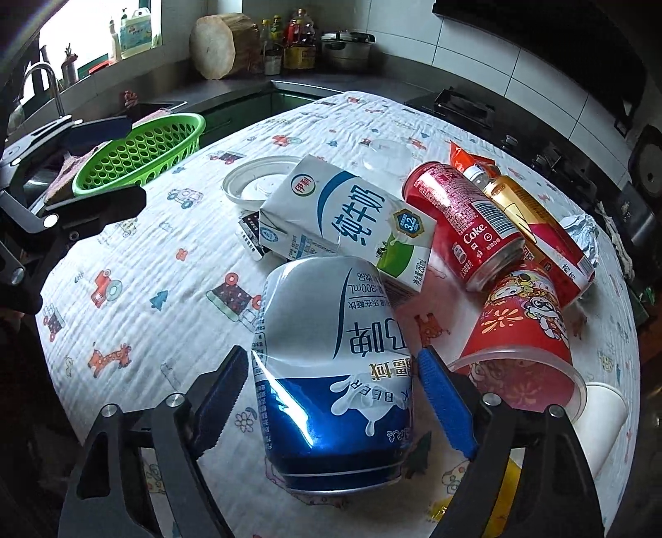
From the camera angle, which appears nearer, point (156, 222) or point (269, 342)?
point (269, 342)

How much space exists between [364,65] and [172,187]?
1014 mm

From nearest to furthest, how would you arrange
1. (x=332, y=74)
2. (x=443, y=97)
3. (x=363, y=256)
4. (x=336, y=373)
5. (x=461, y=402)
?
(x=461, y=402) < (x=336, y=373) < (x=363, y=256) < (x=443, y=97) < (x=332, y=74)

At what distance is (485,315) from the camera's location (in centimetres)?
13.1

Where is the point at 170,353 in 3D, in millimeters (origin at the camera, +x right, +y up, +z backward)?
(-108, -48, -143)

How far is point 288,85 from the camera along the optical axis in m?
0.62

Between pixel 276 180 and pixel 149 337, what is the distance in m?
0.19

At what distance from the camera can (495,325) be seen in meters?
0.11

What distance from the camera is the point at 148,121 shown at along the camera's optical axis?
13.77 inches

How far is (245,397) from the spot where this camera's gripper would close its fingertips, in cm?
6.1

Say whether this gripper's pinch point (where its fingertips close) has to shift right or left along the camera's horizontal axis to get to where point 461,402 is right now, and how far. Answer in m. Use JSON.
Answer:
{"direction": "right", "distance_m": 0.043}

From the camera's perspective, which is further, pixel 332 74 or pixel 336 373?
pixel 332 74

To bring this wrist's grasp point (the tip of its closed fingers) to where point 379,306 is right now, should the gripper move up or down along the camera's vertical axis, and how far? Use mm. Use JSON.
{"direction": "up", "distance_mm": 26}

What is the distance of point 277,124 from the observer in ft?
1.14

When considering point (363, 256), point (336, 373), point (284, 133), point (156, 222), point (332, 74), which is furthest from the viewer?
point (332, 74)

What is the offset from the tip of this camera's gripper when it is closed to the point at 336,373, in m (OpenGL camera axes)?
(0.001, -0.002, 0.027)

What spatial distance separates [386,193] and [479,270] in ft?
0.28

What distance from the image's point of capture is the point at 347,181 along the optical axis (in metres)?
0.16

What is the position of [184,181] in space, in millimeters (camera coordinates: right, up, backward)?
(-171, 118, -247)

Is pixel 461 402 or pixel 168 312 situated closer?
pixel 461 402

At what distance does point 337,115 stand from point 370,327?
1.402ft

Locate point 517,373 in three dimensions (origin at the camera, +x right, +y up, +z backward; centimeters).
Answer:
(13.7, -6.7, -14.1)

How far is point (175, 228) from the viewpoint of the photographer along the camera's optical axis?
20.5 centimetres

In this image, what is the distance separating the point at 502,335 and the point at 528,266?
0.08m

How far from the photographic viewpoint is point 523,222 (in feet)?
0.58

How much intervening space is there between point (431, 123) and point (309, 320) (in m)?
0.54

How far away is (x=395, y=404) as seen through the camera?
0.292 feet
